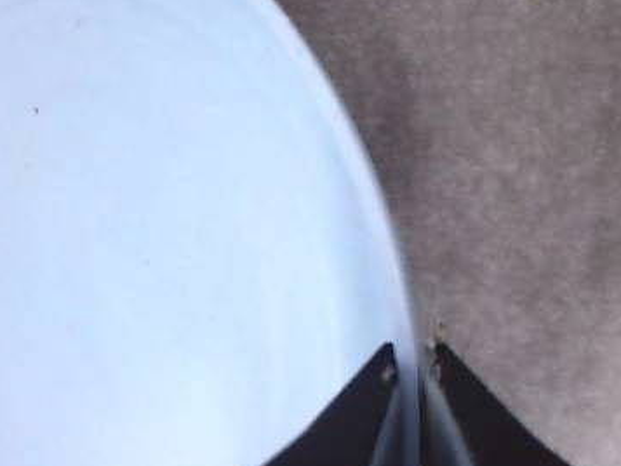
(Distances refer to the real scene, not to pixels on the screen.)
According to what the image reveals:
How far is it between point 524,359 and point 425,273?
3.8 centimetres

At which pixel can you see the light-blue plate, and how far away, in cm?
[87, 233], 19.2 cm

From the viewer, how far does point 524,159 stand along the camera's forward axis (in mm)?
217

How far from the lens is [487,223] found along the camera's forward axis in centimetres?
22.1

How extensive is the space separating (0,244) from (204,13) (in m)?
0.082

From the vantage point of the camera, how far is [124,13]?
172 millimetres

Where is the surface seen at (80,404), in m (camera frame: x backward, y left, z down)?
(-0.198, 0.054, 0.041)

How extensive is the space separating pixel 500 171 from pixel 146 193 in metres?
0.099

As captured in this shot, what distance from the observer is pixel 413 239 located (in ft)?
0.762

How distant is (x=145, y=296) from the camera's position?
18.7cm

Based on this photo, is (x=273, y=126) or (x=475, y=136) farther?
(x=475, y=136)

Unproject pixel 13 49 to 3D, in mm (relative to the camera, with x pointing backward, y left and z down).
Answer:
(-189, 67, -42)

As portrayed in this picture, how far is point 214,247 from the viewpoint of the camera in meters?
0.175

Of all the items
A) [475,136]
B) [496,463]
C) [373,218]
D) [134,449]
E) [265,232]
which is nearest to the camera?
[496,463]

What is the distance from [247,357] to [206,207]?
34 mm

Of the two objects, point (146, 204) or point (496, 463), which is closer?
point (496, 463)

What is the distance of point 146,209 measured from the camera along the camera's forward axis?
18.2 cm

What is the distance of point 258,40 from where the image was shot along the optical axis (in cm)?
15.6
